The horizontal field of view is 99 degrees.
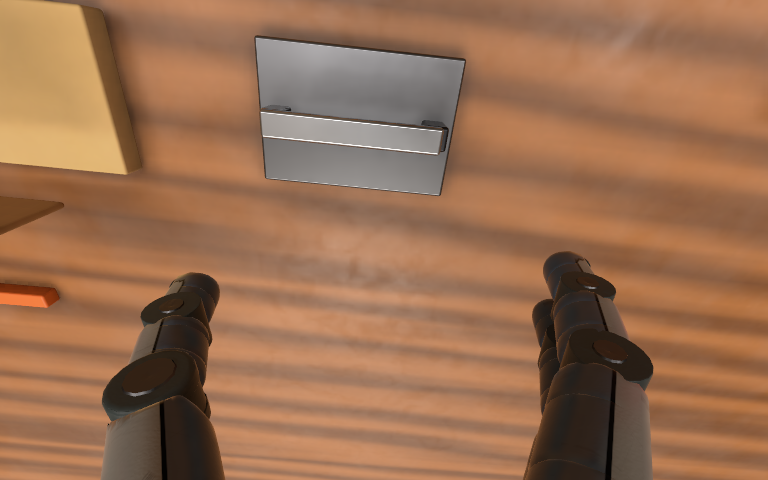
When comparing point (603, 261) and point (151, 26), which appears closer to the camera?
point (151, 26)

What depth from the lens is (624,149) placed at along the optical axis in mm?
234

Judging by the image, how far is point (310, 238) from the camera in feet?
0.895

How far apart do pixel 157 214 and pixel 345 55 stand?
0.196m

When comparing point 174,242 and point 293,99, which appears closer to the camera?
point 293,99

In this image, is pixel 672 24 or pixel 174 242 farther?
pixel 174 242

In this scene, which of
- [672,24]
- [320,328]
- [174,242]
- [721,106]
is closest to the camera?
[672,24]

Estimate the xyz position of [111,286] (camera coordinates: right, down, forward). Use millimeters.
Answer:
(-251, 43, 300)

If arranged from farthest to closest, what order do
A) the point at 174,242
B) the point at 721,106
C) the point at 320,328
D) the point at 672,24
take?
1. the point at 320,328
2. the point at 174,242
3. the point at 721,106
4. the point at 672,24

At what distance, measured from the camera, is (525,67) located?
0.211 meters

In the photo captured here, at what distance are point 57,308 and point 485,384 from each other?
43.5 cm

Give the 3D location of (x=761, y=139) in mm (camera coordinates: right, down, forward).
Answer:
(265, -71, 229)

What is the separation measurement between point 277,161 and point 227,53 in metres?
0.073

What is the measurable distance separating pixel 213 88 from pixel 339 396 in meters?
0.321

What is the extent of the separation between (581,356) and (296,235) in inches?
9.31

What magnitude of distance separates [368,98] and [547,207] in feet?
0.524

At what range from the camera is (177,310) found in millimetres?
94

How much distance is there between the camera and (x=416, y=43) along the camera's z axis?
0.675 ft

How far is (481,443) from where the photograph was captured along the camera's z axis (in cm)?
40.3

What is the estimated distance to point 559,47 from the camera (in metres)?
0.205

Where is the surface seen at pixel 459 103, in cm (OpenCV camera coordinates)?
(5.1, -9.3, 22.2)

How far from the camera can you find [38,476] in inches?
18.08

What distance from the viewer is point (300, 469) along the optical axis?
0.438 meters
